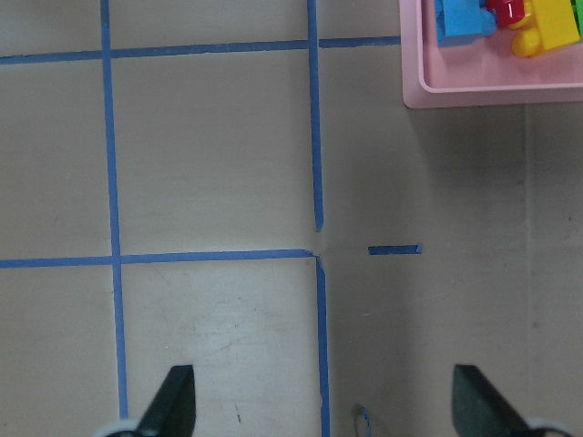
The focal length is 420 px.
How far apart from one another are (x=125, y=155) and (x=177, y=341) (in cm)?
22.9

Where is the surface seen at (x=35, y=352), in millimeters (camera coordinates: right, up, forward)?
(-312, -160, 507)

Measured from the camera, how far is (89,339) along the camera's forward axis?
1.655ft

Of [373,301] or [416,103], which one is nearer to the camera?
[416,103]

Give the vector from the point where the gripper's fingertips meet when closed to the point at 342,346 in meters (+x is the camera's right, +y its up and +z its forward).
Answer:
(0.044, -0.090, 0.335)

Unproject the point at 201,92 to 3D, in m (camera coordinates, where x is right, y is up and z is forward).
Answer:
(-0.107, 0.148, 0.490)

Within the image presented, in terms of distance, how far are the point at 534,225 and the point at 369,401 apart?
11.00 inches

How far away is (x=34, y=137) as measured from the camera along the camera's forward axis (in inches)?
19.61

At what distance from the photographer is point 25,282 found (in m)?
0.505

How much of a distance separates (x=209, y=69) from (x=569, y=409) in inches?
22.68

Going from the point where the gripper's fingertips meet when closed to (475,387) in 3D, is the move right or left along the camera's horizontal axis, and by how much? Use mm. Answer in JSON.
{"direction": "right", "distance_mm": 42}

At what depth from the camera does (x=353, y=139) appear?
1.596ft

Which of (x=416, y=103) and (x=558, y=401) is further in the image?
(x=558, y=401)

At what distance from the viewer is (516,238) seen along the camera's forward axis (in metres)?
0.484

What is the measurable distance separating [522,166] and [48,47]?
566 mm

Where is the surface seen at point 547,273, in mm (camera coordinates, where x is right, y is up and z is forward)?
(292, -61, 484)

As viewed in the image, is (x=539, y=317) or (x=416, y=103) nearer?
(x=416, y=103)

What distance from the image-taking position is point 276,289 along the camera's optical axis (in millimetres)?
495

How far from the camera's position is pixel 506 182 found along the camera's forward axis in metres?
0.482

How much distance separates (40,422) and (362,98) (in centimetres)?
54.6

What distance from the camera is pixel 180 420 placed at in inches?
5.06

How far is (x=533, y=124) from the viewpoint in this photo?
0.479 m

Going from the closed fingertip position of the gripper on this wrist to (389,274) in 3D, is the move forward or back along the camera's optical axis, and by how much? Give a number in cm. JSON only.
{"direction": "forward", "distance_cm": 33.0}

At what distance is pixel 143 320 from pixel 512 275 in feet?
1.423

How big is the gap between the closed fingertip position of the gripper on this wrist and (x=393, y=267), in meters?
0.345
